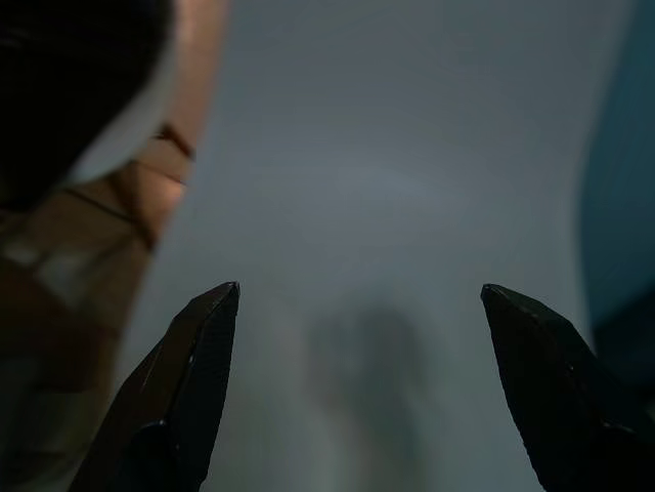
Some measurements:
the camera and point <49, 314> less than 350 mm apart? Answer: No
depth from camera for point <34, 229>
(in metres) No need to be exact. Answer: 0.79 m
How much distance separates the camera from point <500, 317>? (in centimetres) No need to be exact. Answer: 10 cm
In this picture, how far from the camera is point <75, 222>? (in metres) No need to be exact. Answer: 0.82 m
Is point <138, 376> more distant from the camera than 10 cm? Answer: No
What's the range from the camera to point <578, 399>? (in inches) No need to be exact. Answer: 3 in
